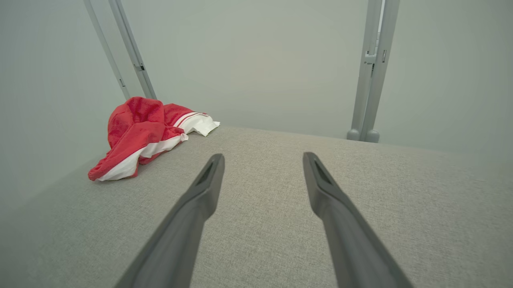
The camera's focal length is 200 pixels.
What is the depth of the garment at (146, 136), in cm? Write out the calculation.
Physical span ≈ 13.4 cm
Endpoints: (126, 101), (157, 156)
Span in pixels = √((157 − 126)² + (156 − 101)²) = 63 px
Depth = focal length × physical span / span in pixels = 200 × 13.4 / 63 = 42.5 cm
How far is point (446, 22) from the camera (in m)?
0.450
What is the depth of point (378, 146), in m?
0.376
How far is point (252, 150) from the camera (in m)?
0.394
